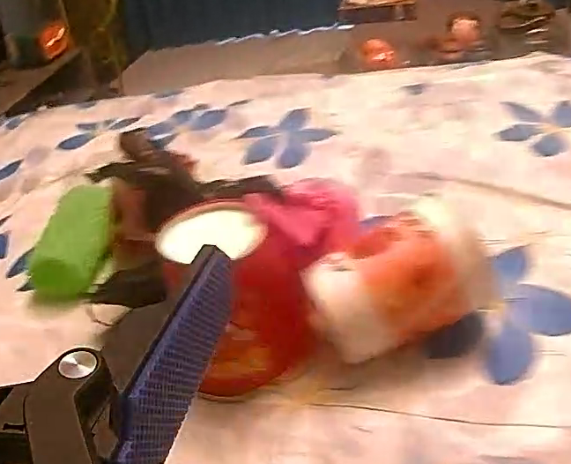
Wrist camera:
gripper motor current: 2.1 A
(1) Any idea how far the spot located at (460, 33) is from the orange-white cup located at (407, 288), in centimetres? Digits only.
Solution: 112.7
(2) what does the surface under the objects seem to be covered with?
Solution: It looks like a fabric sheet or cloth with a printed pattern.
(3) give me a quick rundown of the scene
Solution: A gripper with a blue textured finger is reaching toward a small pile of items on a white cloth with blue flowers. The pile has a red container with a pale top, an orange and white item, a green item, something pink and some dark crumpled material. The image is blurry, and there are more objects in the background.
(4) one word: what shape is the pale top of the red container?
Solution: Round
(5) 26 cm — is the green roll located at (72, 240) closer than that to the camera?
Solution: No
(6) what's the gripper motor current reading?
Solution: 2.1 A
